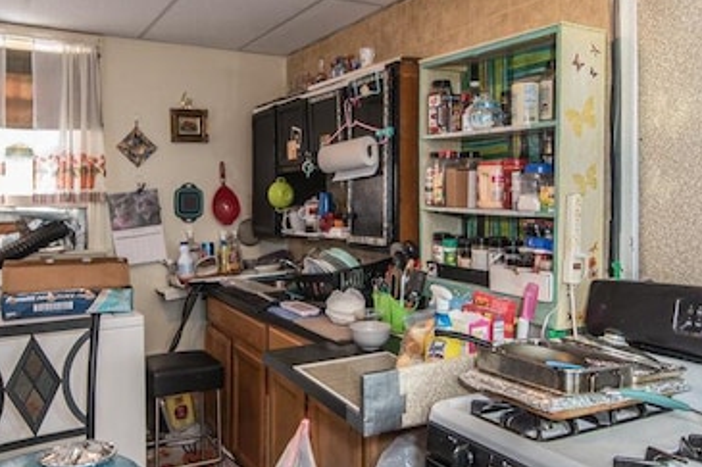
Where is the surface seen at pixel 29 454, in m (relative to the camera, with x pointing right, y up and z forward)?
(-1.11, -0.76, 2.08)

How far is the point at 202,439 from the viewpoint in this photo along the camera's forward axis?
3.25m

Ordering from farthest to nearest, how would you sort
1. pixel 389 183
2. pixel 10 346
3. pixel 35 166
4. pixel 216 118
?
pixel 216 118, pixel 35 166, pixel 389 183, pixel 10 346

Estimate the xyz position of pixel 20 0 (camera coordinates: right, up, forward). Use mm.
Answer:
(-1624, 1142, 2831)

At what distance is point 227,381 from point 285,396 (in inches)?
30.3

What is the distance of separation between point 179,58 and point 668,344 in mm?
3246

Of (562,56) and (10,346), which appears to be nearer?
(562,56)

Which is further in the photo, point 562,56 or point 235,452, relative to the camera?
point 235,452

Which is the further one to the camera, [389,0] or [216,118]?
[216,118]

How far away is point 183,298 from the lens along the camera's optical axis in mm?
3735

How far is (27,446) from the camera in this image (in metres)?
2.18

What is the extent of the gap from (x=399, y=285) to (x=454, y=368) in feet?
2.97

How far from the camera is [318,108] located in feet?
10.4

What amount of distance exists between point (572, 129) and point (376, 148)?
0.98m

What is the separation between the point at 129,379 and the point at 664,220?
2.02m

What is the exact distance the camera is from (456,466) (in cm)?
135

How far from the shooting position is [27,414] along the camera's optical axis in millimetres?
2191

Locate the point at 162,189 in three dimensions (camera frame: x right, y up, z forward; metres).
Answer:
(-1.20, 0.28, 3.75)

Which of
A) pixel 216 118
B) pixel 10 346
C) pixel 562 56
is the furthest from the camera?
pixel 216 118

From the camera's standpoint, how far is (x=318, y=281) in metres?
2.88

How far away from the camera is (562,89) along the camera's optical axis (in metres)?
1.83

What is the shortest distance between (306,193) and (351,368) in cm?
180

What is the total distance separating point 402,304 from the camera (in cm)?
234
